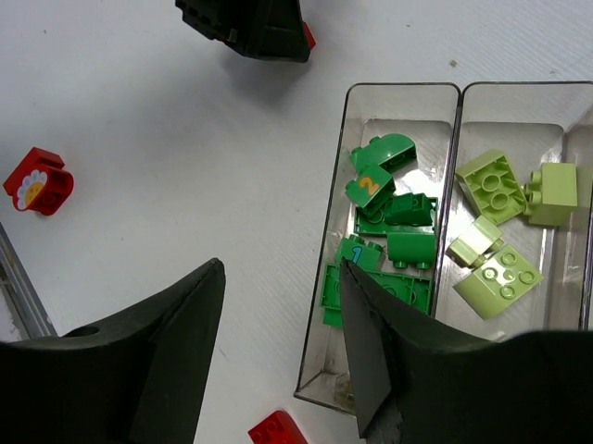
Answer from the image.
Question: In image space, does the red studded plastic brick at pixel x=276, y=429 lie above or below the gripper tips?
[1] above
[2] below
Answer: 2

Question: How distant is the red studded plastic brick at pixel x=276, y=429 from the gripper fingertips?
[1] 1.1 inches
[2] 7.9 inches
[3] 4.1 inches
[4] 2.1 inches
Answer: 2

